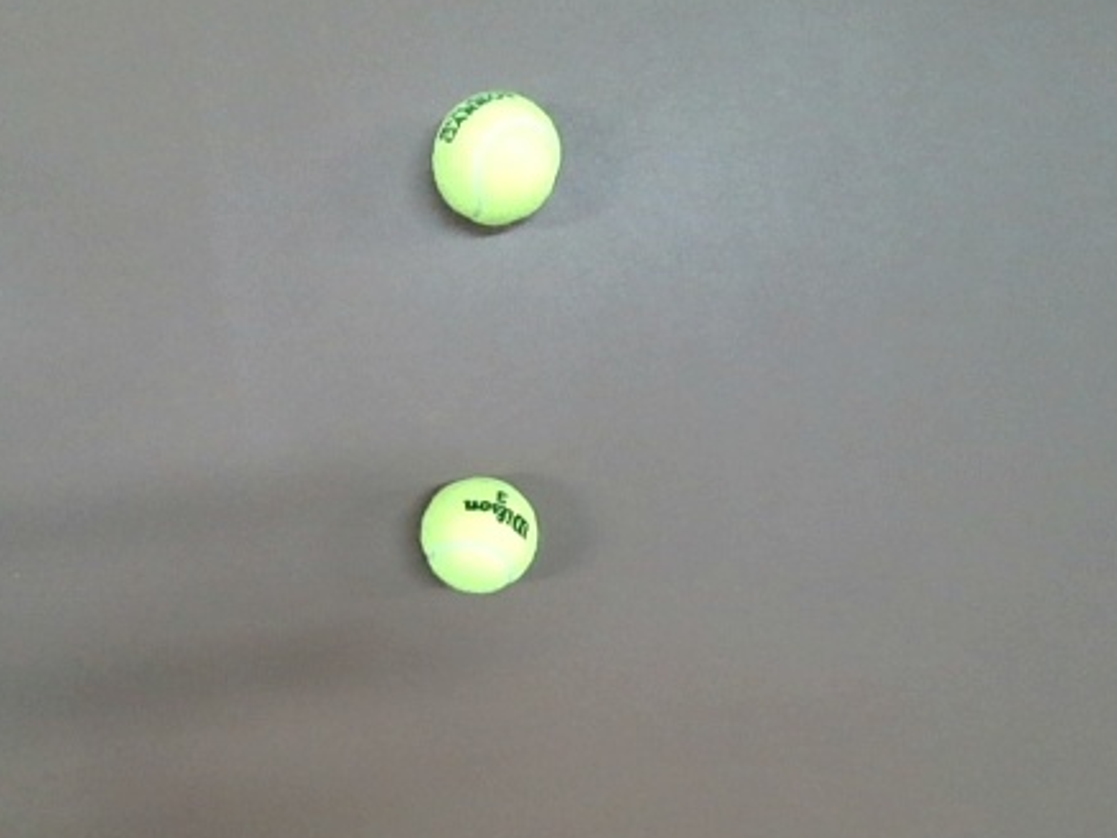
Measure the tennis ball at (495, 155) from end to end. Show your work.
Physical size: about 6.5 cm
Endpoints: (495, 93), (495, 226)
Size in pixels = 226 - 93 = 133 px
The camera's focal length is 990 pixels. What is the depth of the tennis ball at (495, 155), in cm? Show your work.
Depth = focal length * physical size / size in pixels = 990 * 6.5 / 133 = 48.4 cm
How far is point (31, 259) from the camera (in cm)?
58.1
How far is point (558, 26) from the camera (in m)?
0.548
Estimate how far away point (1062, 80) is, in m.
0.552
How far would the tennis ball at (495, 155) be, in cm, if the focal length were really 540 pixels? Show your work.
Depth = focal length * physical size / size in pixels = 540 * 6.5 / 133 = 26.4 cm
